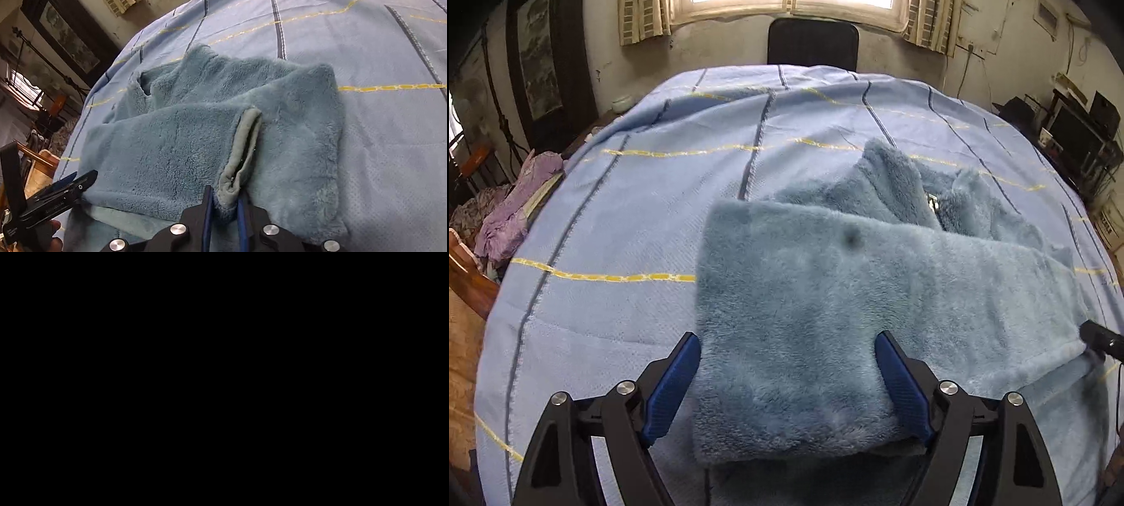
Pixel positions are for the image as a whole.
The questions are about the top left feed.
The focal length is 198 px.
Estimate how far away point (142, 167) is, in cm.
16.1
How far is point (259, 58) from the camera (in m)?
0.185
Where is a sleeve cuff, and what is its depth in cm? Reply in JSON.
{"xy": [239, 177], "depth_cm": 11.4}
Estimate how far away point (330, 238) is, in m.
0.080
